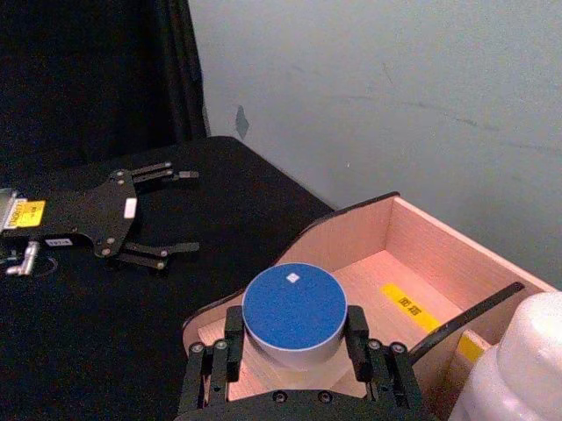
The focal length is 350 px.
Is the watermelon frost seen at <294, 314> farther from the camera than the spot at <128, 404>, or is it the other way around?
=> Farther: the spot at <128, 404>
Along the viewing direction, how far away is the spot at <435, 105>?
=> It's roughly 32.2 cm from the lens.
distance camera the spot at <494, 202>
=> Around 30.1 cm.
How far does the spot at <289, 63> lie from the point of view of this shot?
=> Its depth is about 50.8 cm.
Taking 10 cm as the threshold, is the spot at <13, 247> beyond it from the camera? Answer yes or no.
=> yes
